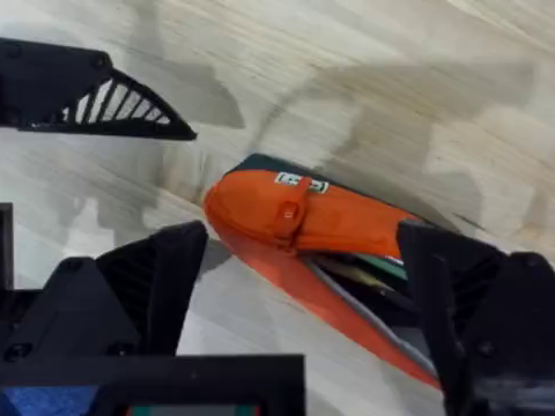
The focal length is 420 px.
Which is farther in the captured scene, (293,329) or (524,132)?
(293,329)

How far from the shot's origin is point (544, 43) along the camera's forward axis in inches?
11.75

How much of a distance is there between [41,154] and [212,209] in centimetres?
19.0

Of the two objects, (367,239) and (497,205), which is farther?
(497,205)

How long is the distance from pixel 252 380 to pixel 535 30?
32.8cm

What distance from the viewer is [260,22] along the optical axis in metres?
0.33

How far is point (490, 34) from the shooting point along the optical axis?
30.3 centimetres

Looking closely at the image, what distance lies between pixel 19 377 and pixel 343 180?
272mm

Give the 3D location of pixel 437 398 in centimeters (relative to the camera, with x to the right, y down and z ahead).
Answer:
(13.9, 16.6, 36.3)

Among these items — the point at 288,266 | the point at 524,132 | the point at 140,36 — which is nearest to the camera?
the point at 288,266

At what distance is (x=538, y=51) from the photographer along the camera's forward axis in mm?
300

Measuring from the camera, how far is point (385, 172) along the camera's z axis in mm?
334

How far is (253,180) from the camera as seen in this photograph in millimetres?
304

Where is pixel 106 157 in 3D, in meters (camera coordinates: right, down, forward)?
(-0.146, -0.043, 0.371)

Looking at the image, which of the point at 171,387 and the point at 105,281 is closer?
the point at 171,387

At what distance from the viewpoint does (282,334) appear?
376 millimetres

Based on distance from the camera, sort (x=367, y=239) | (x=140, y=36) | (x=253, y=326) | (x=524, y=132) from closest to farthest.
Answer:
(x=367, y=239) → (x=524, y=132) → (x=140, y=36) → (x=253, y=326)

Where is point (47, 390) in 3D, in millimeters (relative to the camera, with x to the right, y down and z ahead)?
(-51, 41, 98)

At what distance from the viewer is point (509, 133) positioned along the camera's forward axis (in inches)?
12.35

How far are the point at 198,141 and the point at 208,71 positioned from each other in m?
0.06

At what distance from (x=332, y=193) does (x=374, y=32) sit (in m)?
0.13

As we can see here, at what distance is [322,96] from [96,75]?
0.18 meters

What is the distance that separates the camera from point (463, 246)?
0.15m
